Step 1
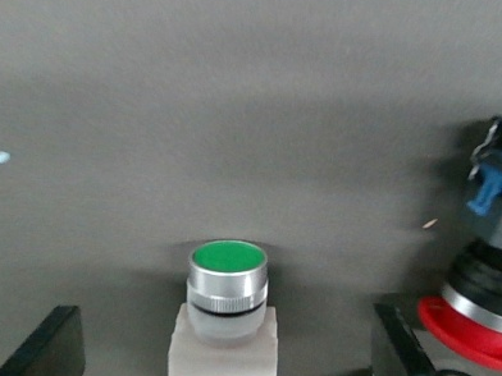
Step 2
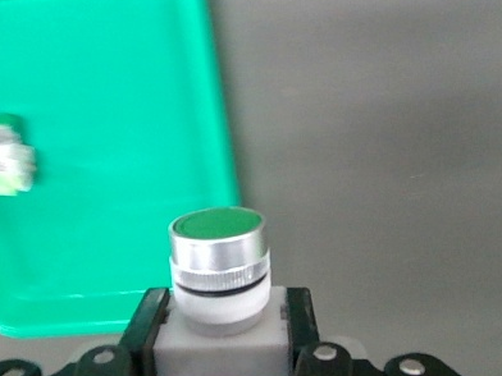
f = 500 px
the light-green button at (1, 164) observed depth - 16.0 inches
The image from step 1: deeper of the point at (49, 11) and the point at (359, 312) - the point at (359, 312)
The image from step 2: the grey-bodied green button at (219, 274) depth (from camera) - 5.2 inches
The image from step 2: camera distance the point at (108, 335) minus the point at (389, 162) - 4.4 inches
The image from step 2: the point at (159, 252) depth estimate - 18.7 inches
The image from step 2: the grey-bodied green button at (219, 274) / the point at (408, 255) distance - 14.5 inches
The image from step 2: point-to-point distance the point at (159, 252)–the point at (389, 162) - 8.9 inches
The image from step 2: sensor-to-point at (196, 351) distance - 5.3 inches
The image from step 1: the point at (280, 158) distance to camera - 6.8 inches
